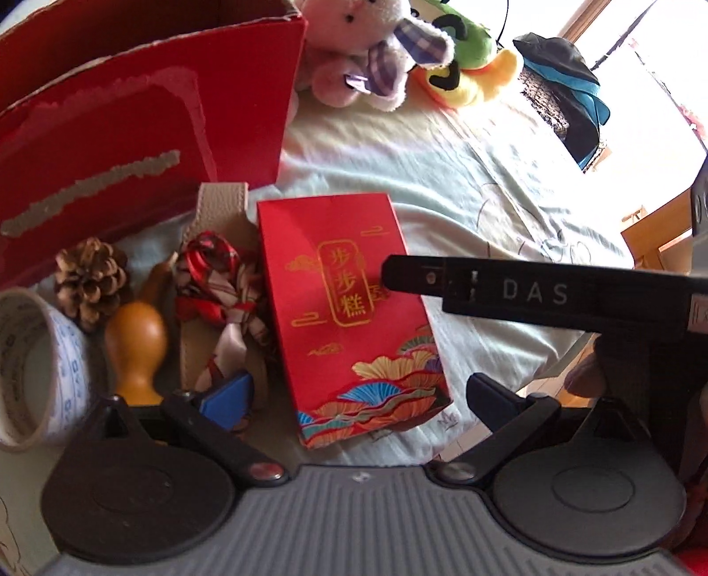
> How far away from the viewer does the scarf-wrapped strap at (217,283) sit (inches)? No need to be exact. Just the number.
6
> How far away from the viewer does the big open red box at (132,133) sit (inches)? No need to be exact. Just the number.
4
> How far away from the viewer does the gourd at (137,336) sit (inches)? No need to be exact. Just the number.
5
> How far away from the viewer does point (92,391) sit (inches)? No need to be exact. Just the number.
5
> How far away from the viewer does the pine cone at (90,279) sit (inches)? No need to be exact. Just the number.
5
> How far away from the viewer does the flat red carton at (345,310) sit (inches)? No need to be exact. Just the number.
6
